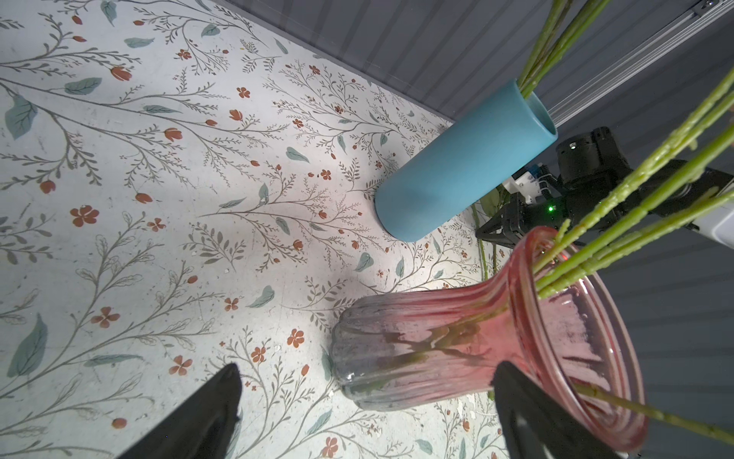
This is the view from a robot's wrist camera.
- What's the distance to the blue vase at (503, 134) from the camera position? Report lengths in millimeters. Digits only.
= 243
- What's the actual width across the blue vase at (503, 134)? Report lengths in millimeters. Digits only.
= 80
